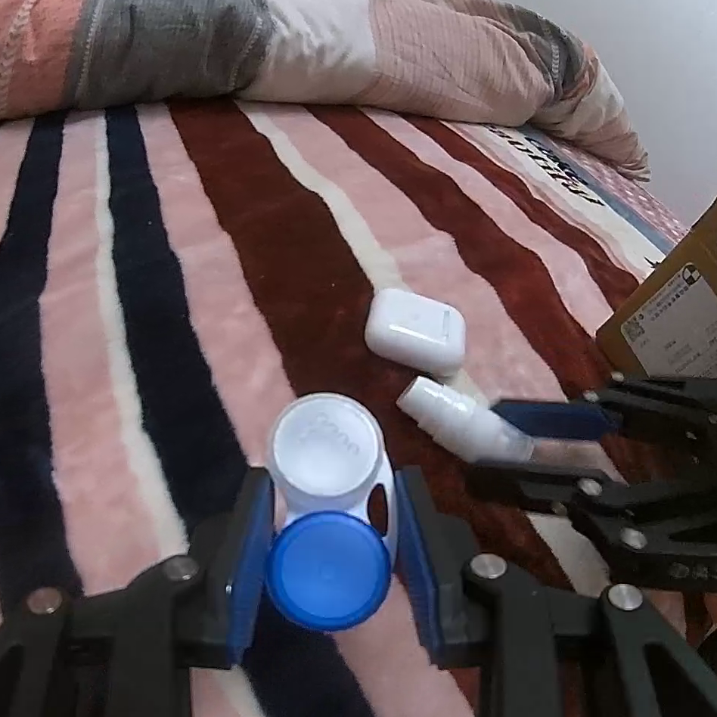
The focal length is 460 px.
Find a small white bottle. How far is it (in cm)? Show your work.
Pixel: (454, 419)
Edge pixels: (450, 450), (480, 404)
Size in the image = sqrt((480 - 450)^2 + (450 - 404)^2) = 55 px
Actual size: about 2.4 cm
Depth = focal length * actual size / size in the image = 460 * 2.4 / 55 = 20.1 cm
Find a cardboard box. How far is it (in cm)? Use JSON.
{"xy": [673, 327], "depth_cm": 23.4}
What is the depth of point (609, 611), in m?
0.061
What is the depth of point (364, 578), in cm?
9.6
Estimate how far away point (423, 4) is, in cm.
50.7
